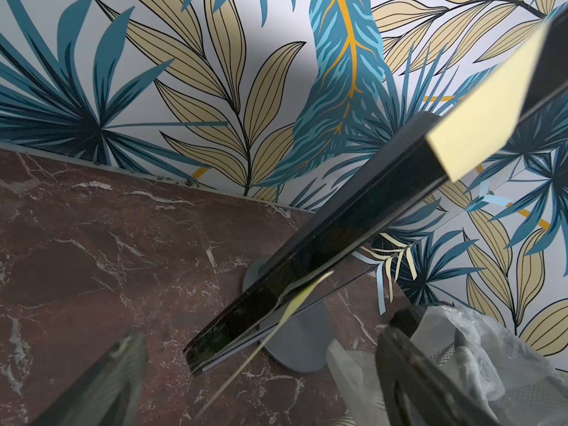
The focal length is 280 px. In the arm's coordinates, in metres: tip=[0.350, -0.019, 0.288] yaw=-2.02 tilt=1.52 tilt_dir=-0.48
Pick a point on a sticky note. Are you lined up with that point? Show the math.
Sticky note: at (490, 114)
Where the gripper would land, going straight down: below the picture
Error right in the picture ≈ 0.014 m
Error up in the picture ≈ 0.018 m
Picture right, in the arm's axes = (cos(yaw), sin(yaw)) = (cos(-2.02), sin(-2.02)) = (-0.434, -0.901)
Picture up, in the arm's axes = (-sin(yaw), cos(yaw)) = (0.901, -0.434)
Move = error right × picture right + error up × picture up = 0.014 × (-0.434, -0.901) + 0.018 × (0.901, -0.434) = (0.010, -0.020) m
New position = tip + move = (0.350, -0.019) + (0.010, -0.020) = (0.360, -0.039) m
Distance to move = √(0.010² + (-0.020)²) = 0.022 m
Lined up (within 0.02 m)? 0.022 ≥ 0.02, so no
